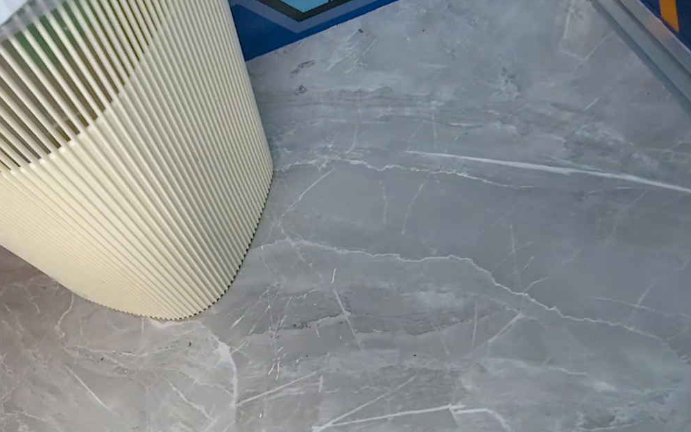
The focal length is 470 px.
Q1. How much more remote from the camera is the point at (232, 177) than the point at (16, 7), in inches?
A1. 7.5 inches

Q2. So how far away from us is the point at (168, 112) in this picture, in inches?
A2. 10.5 inches

Q3. Depth estimate for the point at (440, 64), please. Answer in inches.
A3. 19.3 inches

Q4. Give the depth of the point at (436, 11) relative to the camera. Answer in inches.
A4. 21.0 inches

Q5. Depth to the point at (352, 417), please. Answer in inches.
A5. 12.4 inches

Q6. How far is the point at (352, 417) to the point at (232, 177), in inches?
A6. 7.4 inches

